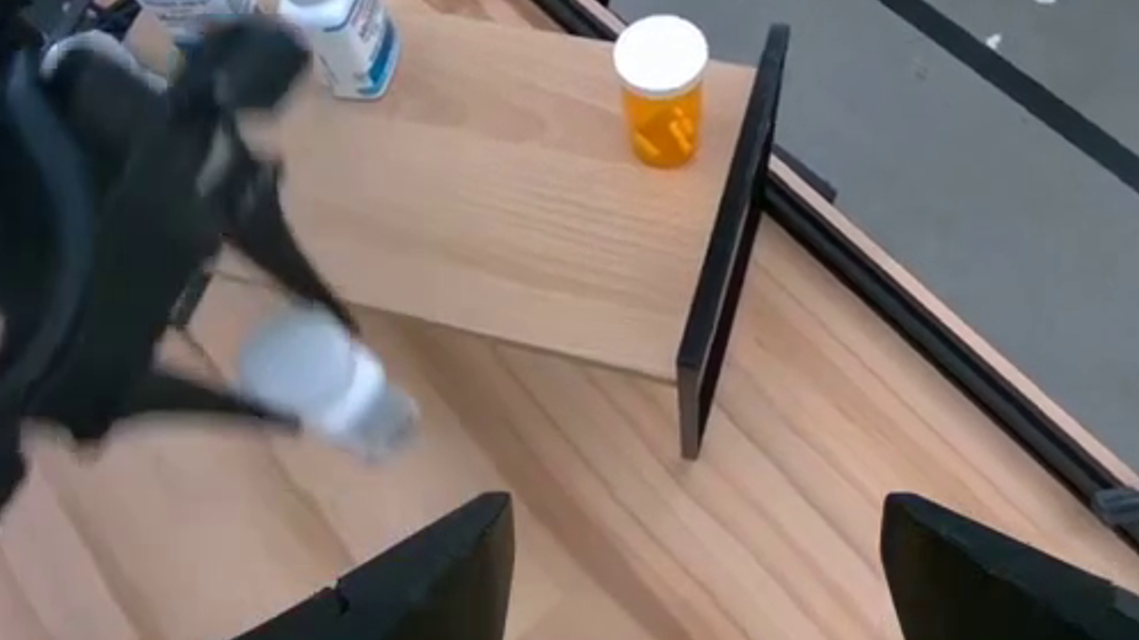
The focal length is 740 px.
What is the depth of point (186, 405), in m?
0.250
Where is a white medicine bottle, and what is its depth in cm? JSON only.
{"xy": [364, 58], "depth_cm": 40.6}
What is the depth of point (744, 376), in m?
0.522
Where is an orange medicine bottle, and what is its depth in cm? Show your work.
Location: (659, 49)
Edges: (623, 91), (703, 91)
Apparent span = 703 − 623 = 80 px
Physical span ≈ 3.9 cm
Distance = focal length × physical span ÷ apparent span = 740 × 3.9 ÷ 80 = 36.1 cm
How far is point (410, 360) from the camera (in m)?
0.540
